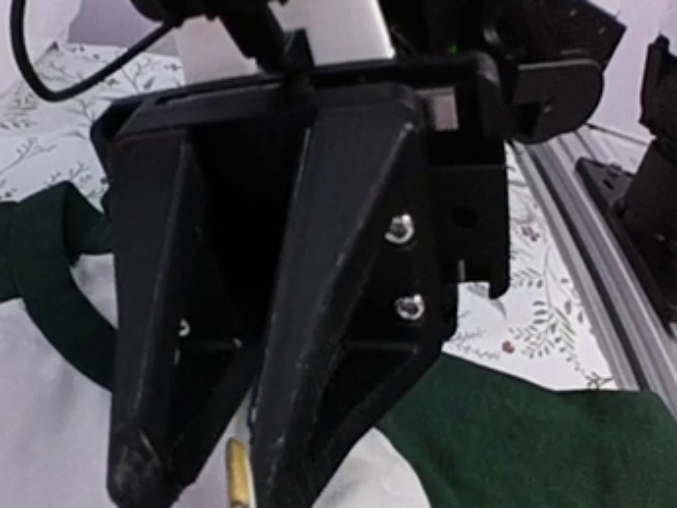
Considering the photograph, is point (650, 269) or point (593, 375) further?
point (650, 269)

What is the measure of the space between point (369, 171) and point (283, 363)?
0.128 feet

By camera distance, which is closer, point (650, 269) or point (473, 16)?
point (473, 16)

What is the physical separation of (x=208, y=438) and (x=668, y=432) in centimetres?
22.2

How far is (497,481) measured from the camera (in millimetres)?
240

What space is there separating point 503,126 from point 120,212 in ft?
0.27

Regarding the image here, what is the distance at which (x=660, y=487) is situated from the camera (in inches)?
9.54

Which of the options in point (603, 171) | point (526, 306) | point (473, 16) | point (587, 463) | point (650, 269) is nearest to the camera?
point (473, 16)

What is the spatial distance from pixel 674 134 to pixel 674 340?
0.438 ft

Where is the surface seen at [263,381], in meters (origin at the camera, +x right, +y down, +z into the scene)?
(-0.012, 0.020, 0.104)

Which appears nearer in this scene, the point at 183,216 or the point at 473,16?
the point at 183,216

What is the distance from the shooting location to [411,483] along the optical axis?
9.00 inches

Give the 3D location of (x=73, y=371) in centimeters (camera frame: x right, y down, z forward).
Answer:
(-9.9, 4.3, 23.3)

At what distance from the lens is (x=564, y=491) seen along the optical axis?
0.786ft

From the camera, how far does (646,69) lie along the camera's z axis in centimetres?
39.6

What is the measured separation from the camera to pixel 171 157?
13.5 cm

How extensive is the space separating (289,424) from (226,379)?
0.05m

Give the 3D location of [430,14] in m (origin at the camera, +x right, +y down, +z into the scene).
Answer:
(0.031, -0.077, 0.207)

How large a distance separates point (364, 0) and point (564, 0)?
12.0cm

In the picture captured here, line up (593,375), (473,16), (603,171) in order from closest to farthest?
(473,16)
(593,375)
(603,171)

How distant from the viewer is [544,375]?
1.008 ft

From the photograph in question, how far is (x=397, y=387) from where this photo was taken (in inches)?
5.71

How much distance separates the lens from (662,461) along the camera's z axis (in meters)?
0.25
